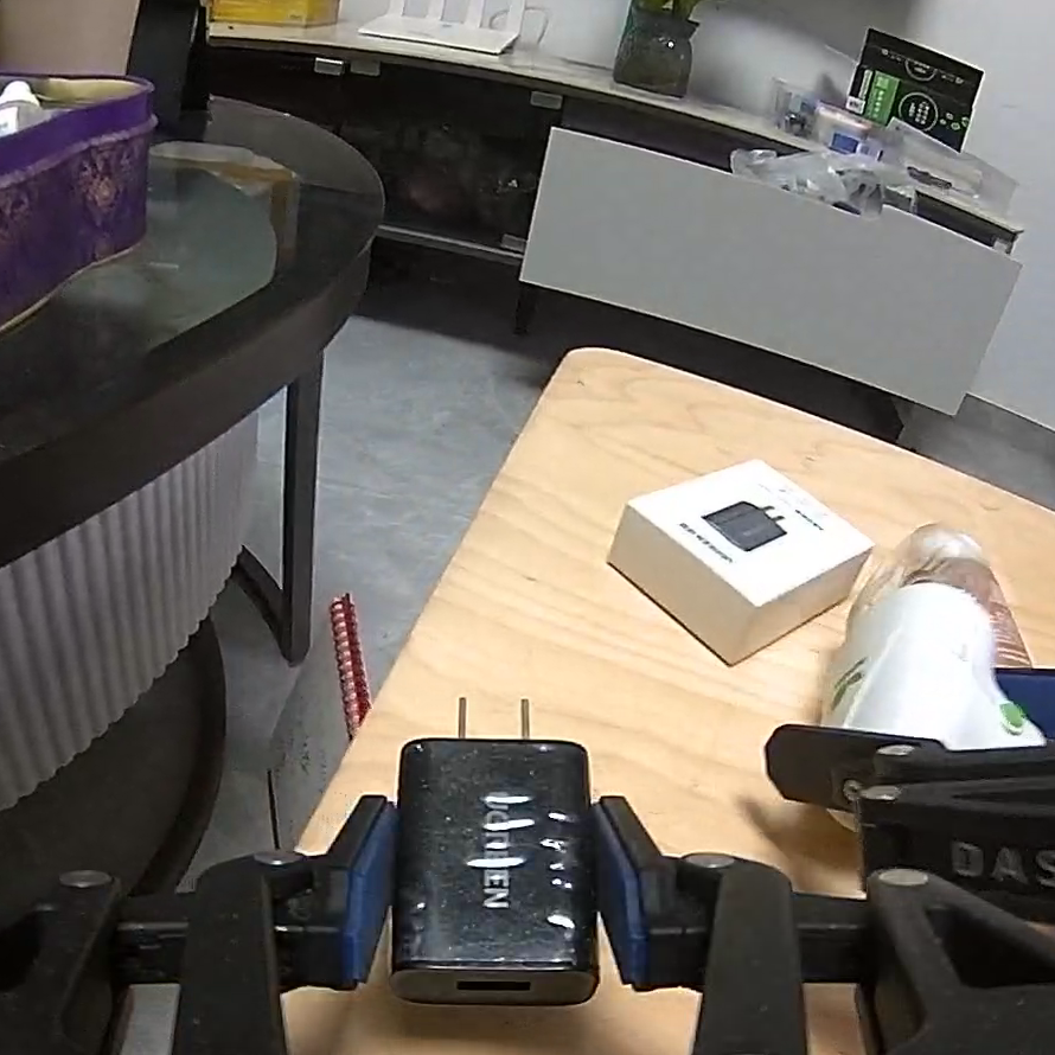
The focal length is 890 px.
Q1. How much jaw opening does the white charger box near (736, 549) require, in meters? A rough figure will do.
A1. 0.07 m

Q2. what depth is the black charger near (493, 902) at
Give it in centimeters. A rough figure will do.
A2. 14 cm

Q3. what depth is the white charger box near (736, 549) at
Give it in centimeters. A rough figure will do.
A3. 27 cm

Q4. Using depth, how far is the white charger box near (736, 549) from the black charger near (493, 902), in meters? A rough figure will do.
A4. 0.17 m

